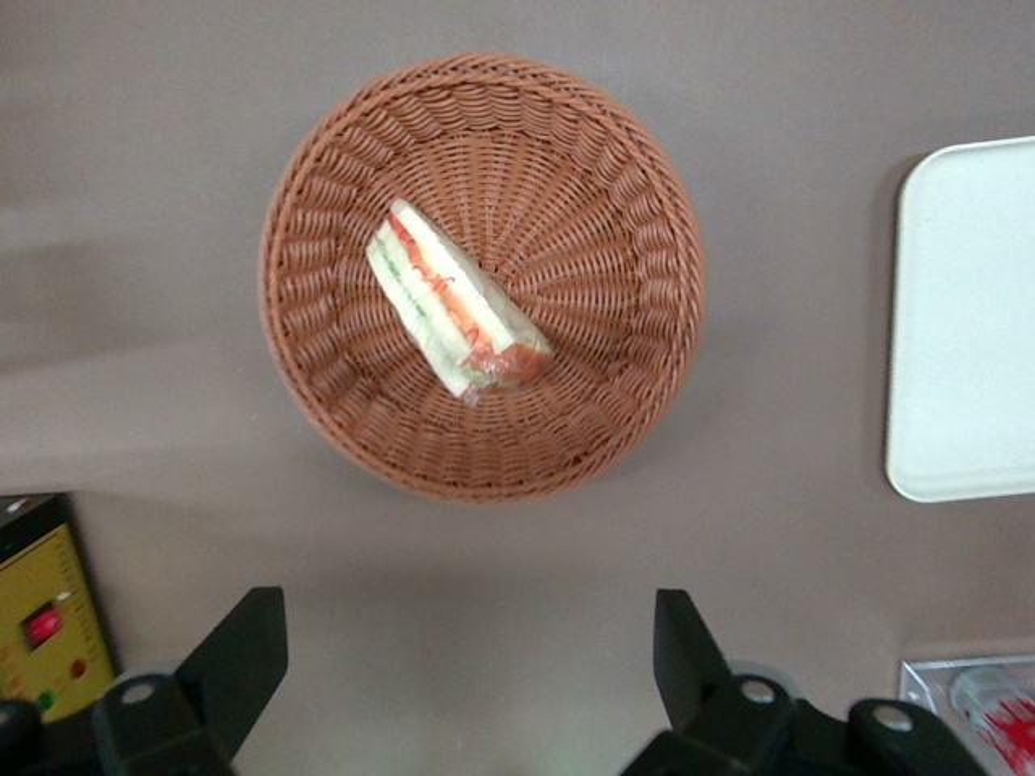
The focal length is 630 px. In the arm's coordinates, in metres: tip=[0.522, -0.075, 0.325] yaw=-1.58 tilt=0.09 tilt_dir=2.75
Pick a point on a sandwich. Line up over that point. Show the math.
Sandwich: at (458, 307)
Where the gripper would land: (514, 373)
Gap right in the picture ≈ -0.029 m
Gap up in the picture ≈ 0.052 m
Picture right, in the arm's axes = (cos(yaw), sin(yaw)) = (cos(-1.58), sin(-1.58)) = (-0.009, -1.000)
Picture up, in the arm's axes = (-sin(yaw), cos(yaw)) = (1.000, -0.009)
Move = gap right × picture right + gap up × picture up = -0.029 × (-0.009, -1.000) + 0.052 × (1.000, -0.009) = (0.052, 0.029) m
Goal = tip + move = (0.522, -0.075) + (0.052, 0.029) = (0.574, -0.046) m
Distance to move = √(0.052² + 0.029²) = 0.060 m
Lined up to begin with (within 0.02 m)? 0.060 ≥ 0.02, so no
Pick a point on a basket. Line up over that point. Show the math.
Basket: at (631, 196)
Where the gripper would land: (514, 373)
Gap right in the picture ≈ 0.079 m
Gap up in the picture ≈ 0.116 m
Picture right, in the arm's axes = (cos(yaw), sin(yaw)) = (cos(-1.58), sin(-1.58)) = (-0.009, -1.000)
Picture up, in the arm's axes = (-sin(yaw), cos(yaw)) = (1.000, -0.009)
Move = gap right × picture right + gap up × picture up = 0.079 × (-0.009, -1.000) + 0.116 × (1.000, -0.009) = (0.115, -0.080) m
Goal = tip + move = (0.522, -0.075) + (0.115, -0.080) = (0.637, -0.155) m
Distance to move = √(0.115² + (-0.080)²) = 0.140 m
Lined up to begin with (within 0.02 m)? 0.140 ≥ 0.02, so no
